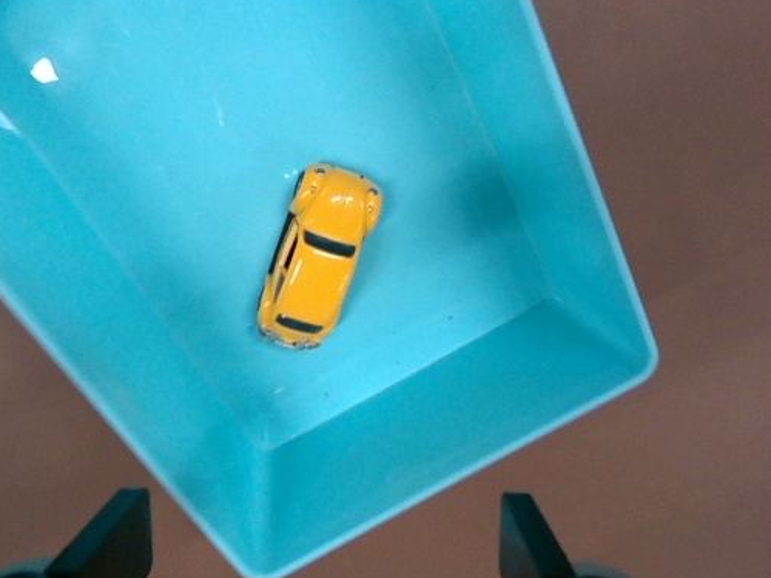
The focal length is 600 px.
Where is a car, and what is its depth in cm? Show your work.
Location: (316, 255)
Edge pixels: (288, 345), (349, 169)
Size in the image = sqrt((349 - 288)^2 + (345 - 169)^2) = 186 px
Actual size: about 10.8 cm
Distance from the camera = focal length * actual size / size in the image = 600 * 10.8 / 186 = 34.8 cm
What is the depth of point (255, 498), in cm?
35.2
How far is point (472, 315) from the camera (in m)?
0.39
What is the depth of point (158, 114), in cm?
31.5
